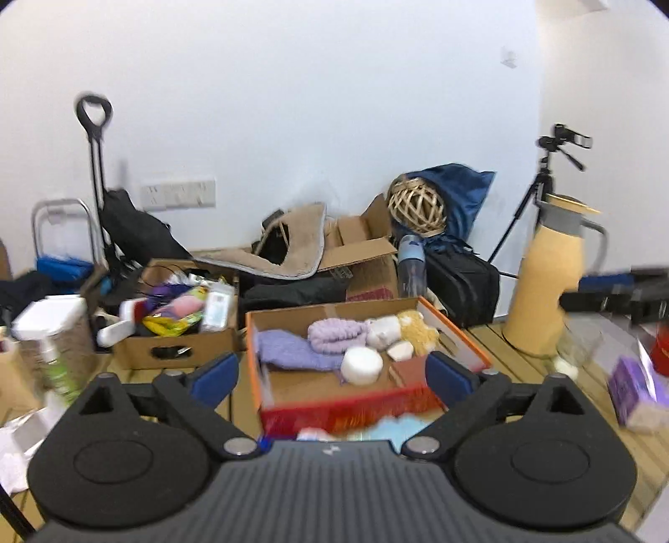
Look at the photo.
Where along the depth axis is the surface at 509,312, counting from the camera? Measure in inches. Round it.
23 in.
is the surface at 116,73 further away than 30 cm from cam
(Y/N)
Y.
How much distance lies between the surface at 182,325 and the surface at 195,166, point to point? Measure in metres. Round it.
0.64 m.
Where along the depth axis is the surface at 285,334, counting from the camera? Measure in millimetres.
504 mm.
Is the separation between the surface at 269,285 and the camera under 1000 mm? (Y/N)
Y.
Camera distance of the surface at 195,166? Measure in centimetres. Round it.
88 cm.
